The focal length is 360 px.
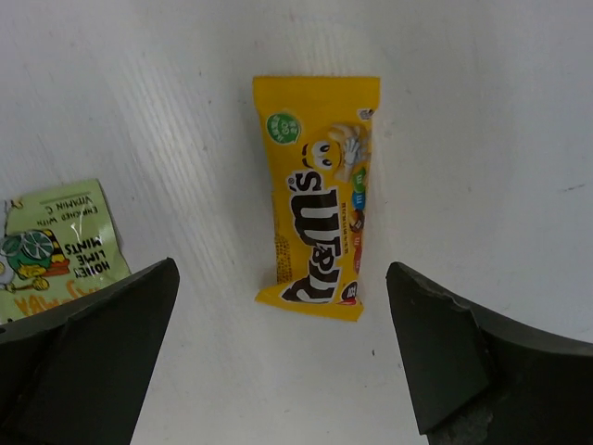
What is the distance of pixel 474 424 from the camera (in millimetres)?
77

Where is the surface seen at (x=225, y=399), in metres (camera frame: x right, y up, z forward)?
(-0.049, -0.117, 0.247)

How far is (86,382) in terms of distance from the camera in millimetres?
85

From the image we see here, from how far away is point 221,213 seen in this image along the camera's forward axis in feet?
0.669

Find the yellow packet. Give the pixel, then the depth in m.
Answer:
(321,222), 0.178 m

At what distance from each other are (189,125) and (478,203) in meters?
0.167

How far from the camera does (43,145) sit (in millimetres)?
188

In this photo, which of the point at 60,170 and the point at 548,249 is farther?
the point at 548,249

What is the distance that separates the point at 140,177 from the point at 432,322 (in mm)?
164

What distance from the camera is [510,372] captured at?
0.209 ft

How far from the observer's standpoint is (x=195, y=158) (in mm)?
193

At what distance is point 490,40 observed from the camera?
0.180 meters

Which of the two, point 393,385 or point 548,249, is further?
point 393,385

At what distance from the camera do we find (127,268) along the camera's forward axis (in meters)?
0.211

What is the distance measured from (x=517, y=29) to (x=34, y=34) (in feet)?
0.773

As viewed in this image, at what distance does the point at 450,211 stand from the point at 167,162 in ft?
0.529

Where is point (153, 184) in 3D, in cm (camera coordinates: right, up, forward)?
(-7.8, 2.4, 19.7)

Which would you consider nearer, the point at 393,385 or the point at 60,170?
the point at 60,170
